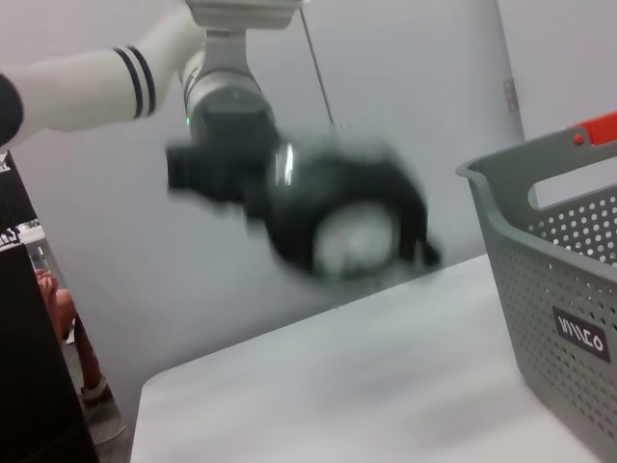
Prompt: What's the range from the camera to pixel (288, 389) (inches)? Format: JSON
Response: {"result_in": 25.0}

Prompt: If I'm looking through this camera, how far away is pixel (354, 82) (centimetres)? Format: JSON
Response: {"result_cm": 80.2}

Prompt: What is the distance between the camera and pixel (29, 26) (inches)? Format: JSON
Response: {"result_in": 28.5}

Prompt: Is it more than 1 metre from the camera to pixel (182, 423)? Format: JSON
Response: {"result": false}

